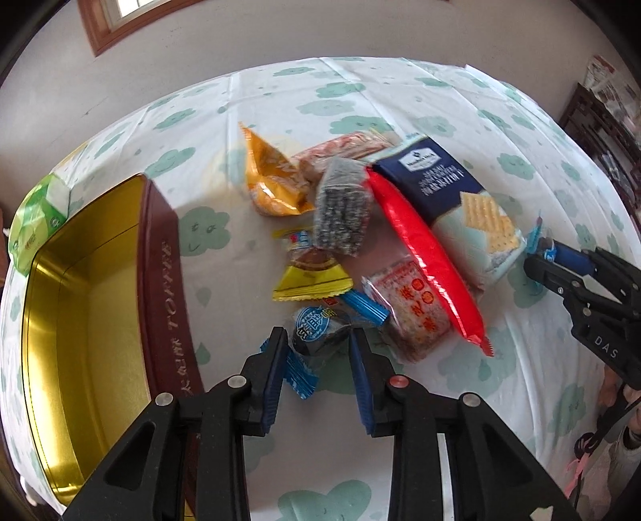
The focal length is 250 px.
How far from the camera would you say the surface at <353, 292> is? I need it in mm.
Approximately 127 millimeters.
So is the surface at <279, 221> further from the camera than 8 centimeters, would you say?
Yes
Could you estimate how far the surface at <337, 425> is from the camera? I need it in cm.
Close to 11.5 centimeters.
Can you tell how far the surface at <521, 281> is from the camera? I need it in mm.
Its depth is about 144 millimeters.
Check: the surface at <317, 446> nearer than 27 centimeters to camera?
Yes
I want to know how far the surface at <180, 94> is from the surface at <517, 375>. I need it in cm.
It comes to 57.8 centimeters.
